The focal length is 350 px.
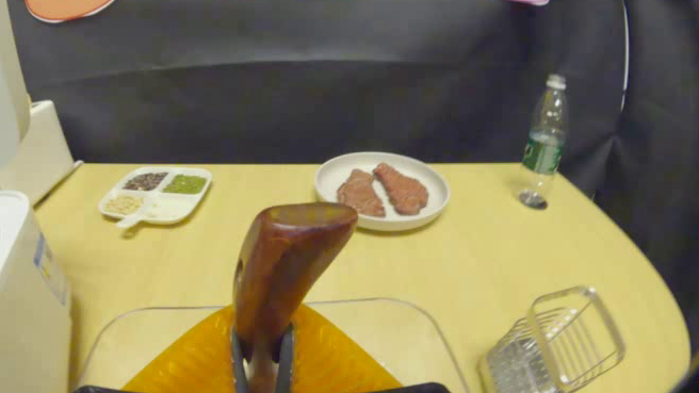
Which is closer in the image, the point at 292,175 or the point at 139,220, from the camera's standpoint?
the point at 139,220

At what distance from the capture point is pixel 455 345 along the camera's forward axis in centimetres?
28.8

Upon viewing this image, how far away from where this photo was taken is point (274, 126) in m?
0.645

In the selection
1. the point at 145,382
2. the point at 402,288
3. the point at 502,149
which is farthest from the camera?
the point at 502,149

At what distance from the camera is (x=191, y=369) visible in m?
0.084

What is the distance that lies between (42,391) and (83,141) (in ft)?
2.137

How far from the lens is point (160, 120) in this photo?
0.589m

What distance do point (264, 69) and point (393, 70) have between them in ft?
0.827

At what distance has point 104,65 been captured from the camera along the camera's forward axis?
1.652ft

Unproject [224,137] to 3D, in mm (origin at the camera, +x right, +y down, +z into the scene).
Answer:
(-245, -132, 636)

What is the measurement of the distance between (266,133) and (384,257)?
39.0cm

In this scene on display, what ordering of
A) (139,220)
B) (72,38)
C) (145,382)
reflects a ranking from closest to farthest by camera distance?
(145,382)
(139,220)
(72,38)

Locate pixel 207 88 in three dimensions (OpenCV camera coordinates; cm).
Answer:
(-26.3, -23.4, 58.1)

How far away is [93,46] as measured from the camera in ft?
1.563

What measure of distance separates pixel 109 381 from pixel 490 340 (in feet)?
1.146

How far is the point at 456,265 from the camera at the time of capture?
392 millimetres

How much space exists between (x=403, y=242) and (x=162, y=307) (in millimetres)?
291

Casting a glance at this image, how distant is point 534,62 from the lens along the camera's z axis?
2.203 feet

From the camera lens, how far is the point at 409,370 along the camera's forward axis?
0.864 ft

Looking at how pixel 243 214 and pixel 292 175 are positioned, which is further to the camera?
pixel 292 175

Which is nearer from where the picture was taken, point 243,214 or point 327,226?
point 327,226

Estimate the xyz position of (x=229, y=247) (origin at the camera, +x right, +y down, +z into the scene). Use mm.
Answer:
(-141, 72, 389)

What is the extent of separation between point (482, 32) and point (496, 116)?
214mm
